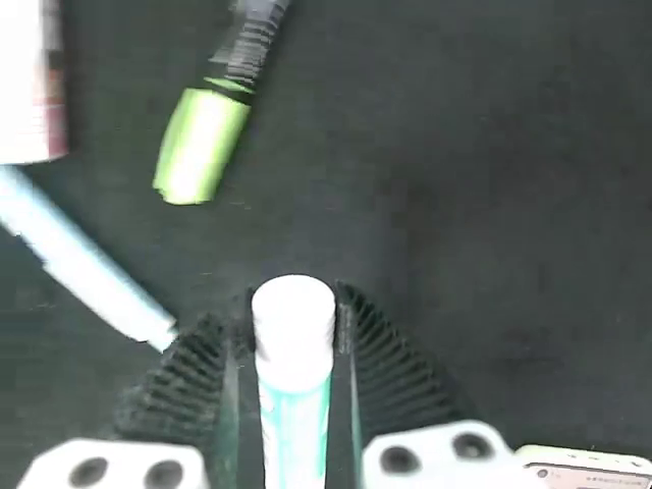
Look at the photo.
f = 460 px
<question>Compare point 619,347 with the highlighter @ 199,143: which one is closer to the camera? Use a full sentence.</question>
<answer>Of the two, point 619,347 and the highlighter @ 199,143, the one nearest the camera is the highlighter @ 199,143.</answer>
<question>Work out how far point 137,111 is from the camera's viewpoint. Round it. Use a full sentence.</question>
<answer>Seen from the camera, point 137,111 lies at a depth of 18 cm.</answer>
<question>How far is point 100,52 from me, looking through this camera? Round it. Use a full sentence.</question>
<answer>Looking through the camera, point 100,52 is about 17 cm away.</answer>
<question>For this image, is point 408,75 less than 30 cm away from the camera? Return a boolean.</question>
<answer>True</answer>
